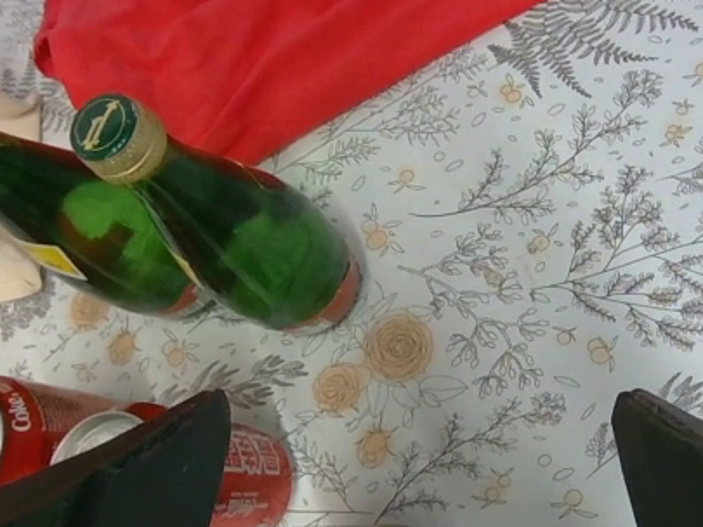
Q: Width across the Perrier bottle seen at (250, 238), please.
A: It's about 4.6 cm across.
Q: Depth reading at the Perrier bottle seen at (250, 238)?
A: 28.6 cm.
